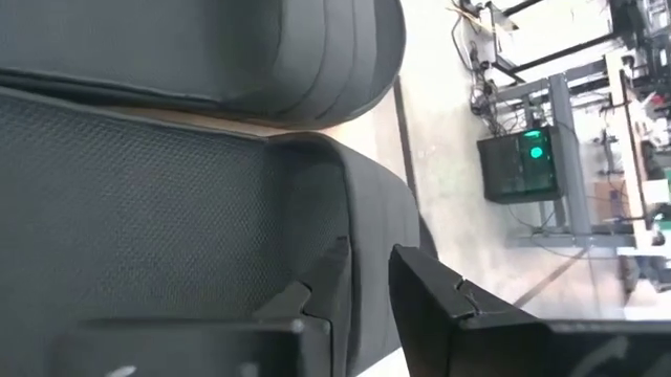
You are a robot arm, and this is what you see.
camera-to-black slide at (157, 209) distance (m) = 0.103
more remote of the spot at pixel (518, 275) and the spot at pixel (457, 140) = spot at pixel (518, 275)
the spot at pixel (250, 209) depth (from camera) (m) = 0.125
